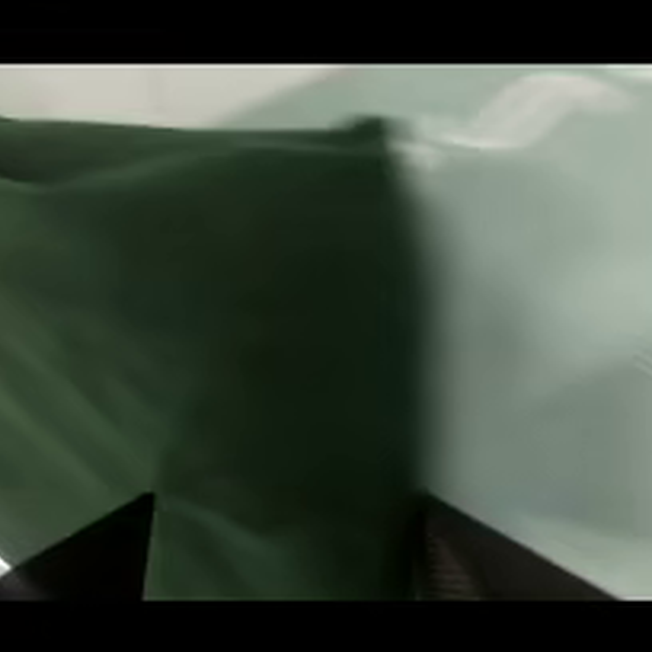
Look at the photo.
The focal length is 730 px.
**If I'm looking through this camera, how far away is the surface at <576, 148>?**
13.6cm

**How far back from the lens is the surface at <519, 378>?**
15.5cm

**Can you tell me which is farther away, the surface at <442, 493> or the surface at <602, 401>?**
The surface at <442, 493>

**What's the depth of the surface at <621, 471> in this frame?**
14.8cm

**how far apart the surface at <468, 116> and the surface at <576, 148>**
2.1cm

